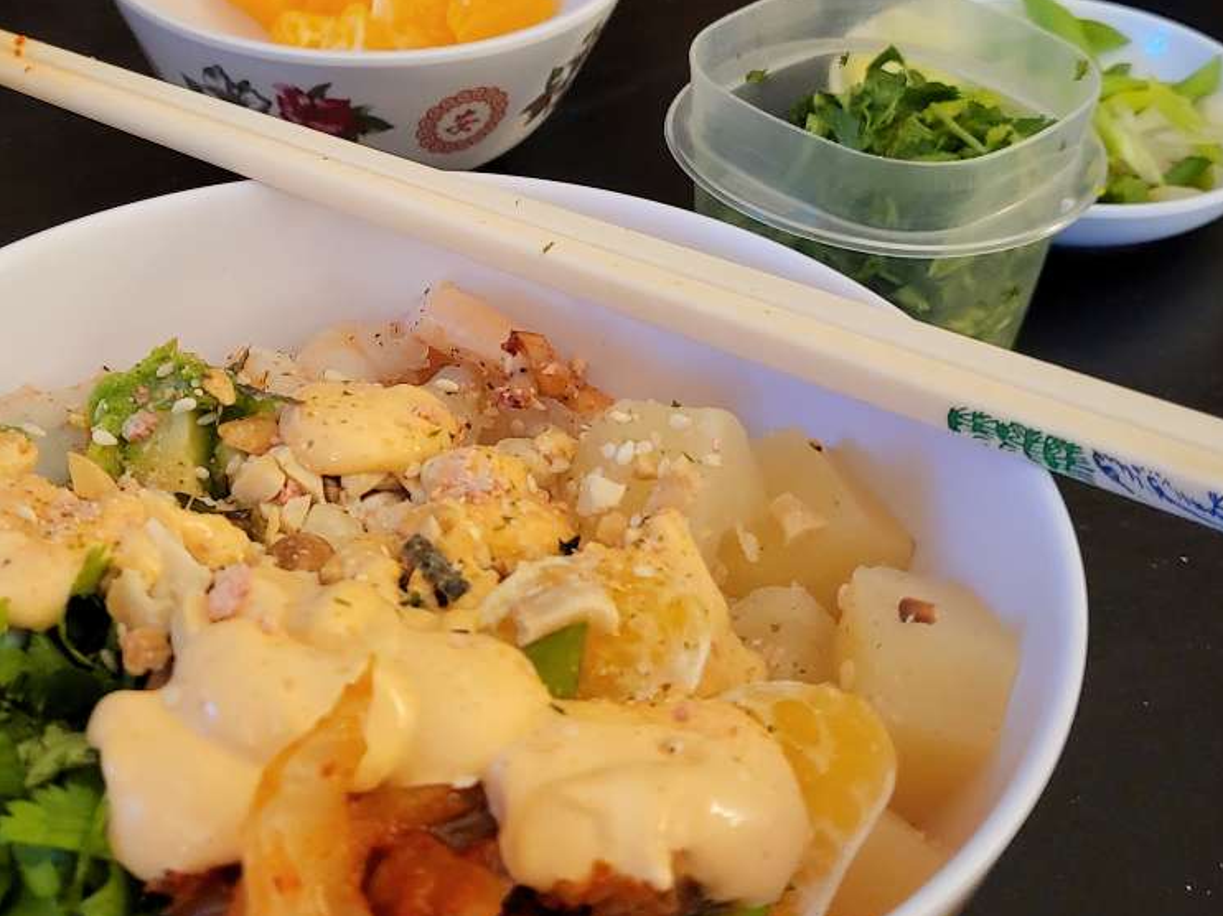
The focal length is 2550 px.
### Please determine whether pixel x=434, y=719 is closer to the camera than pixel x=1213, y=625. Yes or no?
Yes.

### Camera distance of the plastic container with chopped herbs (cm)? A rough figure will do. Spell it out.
Forty-nine centimetres.

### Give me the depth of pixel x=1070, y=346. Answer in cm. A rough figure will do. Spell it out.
Fifty-two centimetres.

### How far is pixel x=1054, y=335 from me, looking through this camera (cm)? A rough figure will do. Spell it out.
Fifty-two centimetres.

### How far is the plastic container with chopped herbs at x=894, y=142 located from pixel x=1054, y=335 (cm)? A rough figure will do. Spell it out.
Six centimetres.

